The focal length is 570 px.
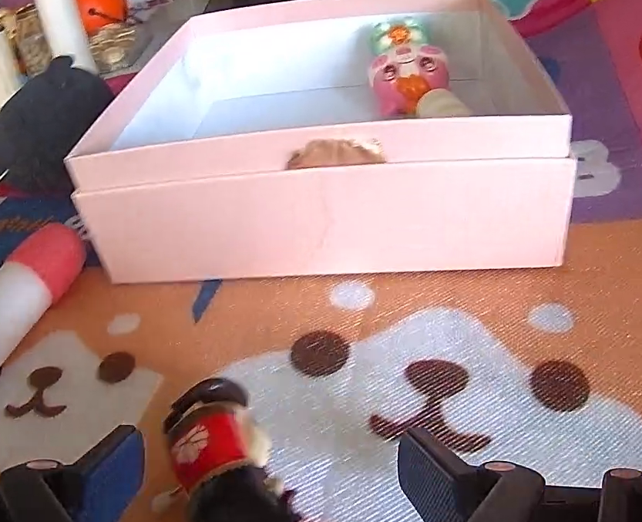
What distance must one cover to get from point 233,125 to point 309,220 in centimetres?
15.9

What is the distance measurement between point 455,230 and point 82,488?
168 mm

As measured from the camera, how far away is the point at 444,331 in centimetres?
21.1

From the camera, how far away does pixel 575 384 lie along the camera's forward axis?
18.4 centimetres

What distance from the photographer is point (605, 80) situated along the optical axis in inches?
11.68

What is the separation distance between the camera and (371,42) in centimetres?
35.3

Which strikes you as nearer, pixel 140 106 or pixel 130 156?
pixel 130 156

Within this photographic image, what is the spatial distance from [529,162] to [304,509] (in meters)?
0.14

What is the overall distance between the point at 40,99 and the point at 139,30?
2.660 ft

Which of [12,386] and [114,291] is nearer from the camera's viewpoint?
[12,386]

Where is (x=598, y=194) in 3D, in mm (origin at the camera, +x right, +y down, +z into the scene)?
(136, -34, 257)

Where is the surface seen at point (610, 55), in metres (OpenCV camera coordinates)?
(0.176, -0.126, 0.301)

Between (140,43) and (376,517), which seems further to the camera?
(140,43)

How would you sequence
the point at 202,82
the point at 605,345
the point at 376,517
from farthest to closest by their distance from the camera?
the point at 202,82 > the point at 605,345 > the point at 376,517

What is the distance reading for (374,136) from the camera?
20.0 cm

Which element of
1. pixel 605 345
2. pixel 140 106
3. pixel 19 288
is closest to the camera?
pixel 605 345

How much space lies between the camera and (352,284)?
0.780ft

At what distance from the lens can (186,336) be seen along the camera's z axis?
0.737 ft

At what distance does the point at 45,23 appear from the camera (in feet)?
2.60

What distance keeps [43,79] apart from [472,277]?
0.28 meters

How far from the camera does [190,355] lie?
21.7cm

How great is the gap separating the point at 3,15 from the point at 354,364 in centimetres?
119.2

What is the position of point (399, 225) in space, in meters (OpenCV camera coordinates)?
(0.030, -0.014, 0.221)
